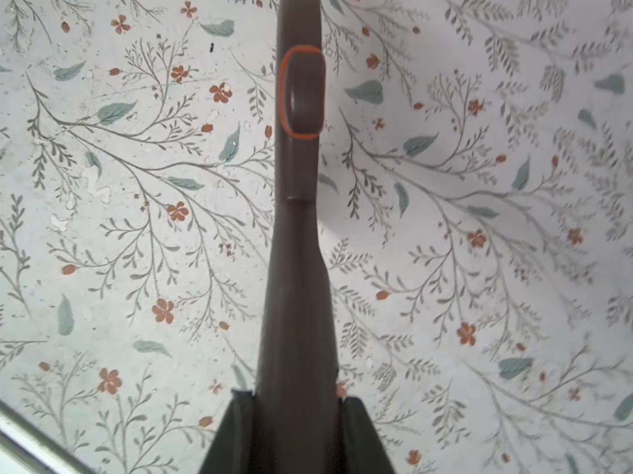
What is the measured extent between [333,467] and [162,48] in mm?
310

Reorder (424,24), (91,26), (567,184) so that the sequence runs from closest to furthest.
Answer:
(91,26) < (424,24) < (567,184)

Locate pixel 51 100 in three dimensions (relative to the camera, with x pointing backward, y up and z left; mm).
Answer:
(-283, 101, 208)

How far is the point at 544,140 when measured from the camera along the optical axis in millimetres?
344

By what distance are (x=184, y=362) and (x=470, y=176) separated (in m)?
0.277

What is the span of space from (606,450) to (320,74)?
16.09 inches

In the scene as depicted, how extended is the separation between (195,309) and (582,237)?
338 millimetres

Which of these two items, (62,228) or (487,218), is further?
(487,218)

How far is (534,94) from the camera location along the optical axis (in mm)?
341

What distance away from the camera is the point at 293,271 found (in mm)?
119

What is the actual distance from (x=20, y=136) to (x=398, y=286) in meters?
0.321

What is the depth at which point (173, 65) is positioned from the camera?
0.295 metres

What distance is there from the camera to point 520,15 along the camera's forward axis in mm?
336

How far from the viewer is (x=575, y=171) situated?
13.76 inches

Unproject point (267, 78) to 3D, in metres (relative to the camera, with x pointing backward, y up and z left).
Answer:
(-0.307, 0.123, 0.041)

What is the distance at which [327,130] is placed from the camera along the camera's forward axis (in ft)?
1.036

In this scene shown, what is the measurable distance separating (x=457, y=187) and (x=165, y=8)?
0.918ft

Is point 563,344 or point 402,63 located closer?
point 402,63

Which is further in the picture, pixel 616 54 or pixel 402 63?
pixel 616 54

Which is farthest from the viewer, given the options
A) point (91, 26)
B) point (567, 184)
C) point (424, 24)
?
point (567, 184)

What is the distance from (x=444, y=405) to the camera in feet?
1.118

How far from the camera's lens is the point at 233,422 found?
0.083 metres

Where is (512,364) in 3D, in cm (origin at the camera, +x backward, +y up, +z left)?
(-34.8, -10.0, -16.7)
